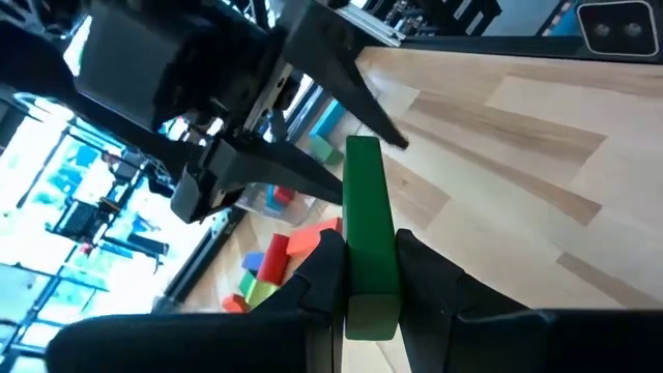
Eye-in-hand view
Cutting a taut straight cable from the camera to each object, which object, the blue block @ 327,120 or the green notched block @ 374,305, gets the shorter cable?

The green notched block

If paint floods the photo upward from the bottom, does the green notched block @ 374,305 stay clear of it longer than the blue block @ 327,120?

No

